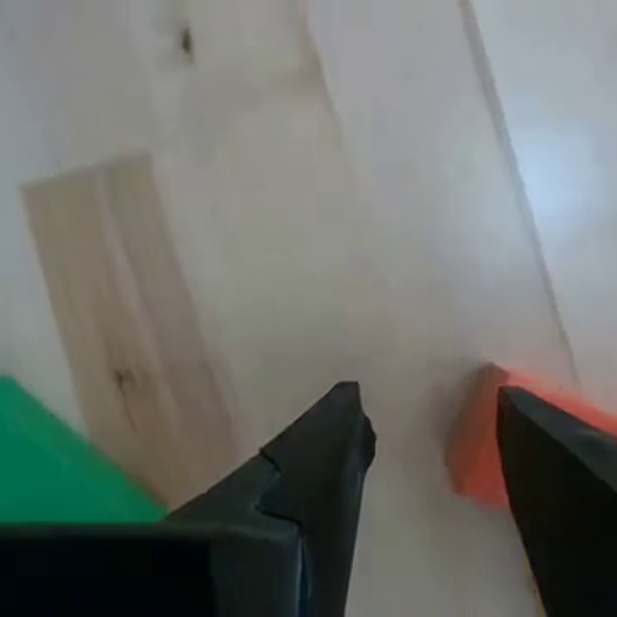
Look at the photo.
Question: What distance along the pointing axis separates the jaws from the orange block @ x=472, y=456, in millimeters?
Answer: 26 millimeters

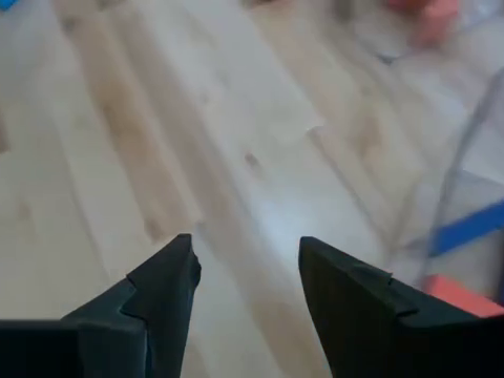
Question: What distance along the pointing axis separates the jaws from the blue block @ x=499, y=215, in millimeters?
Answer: 112 millimeters

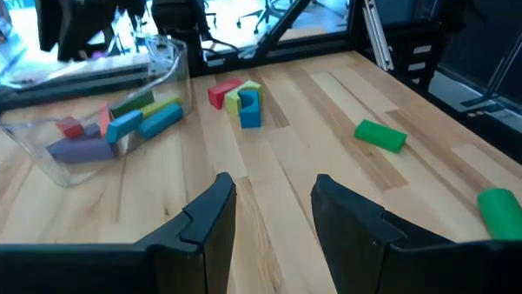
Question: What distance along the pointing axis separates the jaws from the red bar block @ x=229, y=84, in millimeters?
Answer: 386 millimeters

